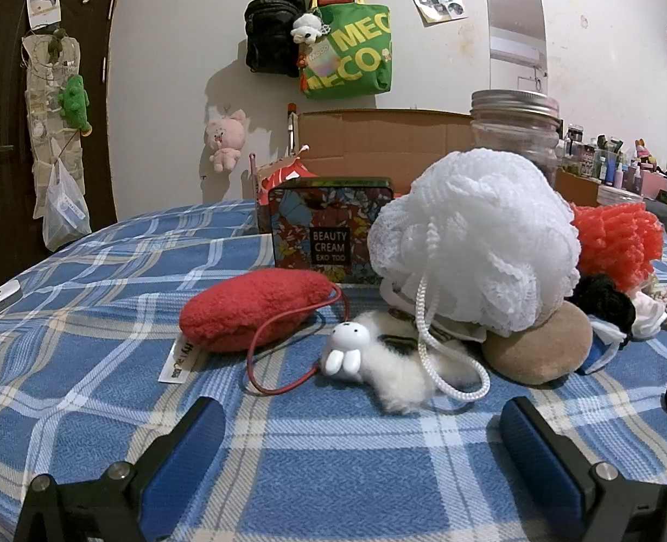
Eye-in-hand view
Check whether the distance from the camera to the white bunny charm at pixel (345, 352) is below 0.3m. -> yes
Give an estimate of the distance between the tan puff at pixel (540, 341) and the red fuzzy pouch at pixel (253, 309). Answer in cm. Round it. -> 12
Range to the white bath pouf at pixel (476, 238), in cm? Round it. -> 11
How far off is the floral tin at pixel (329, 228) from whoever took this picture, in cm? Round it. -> 18
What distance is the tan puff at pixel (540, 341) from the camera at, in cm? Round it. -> 12
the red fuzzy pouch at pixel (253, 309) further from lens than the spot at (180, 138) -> no
